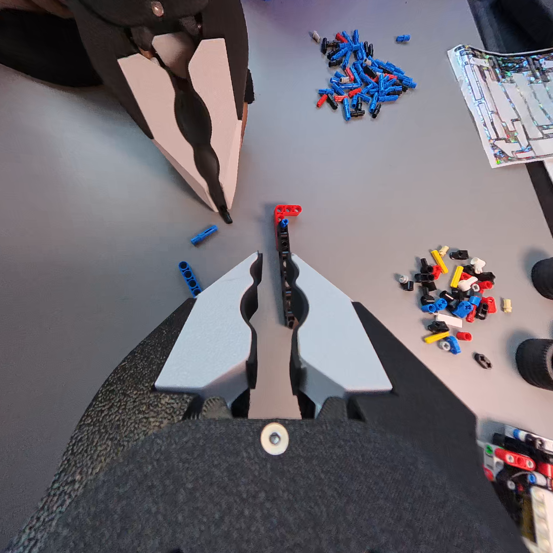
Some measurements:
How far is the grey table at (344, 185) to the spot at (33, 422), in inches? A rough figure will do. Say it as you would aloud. twelve inches
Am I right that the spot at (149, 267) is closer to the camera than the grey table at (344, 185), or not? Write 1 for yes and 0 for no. 1
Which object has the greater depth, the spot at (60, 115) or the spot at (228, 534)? the spot at (60, 115)
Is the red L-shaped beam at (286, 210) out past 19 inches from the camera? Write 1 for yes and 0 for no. 0
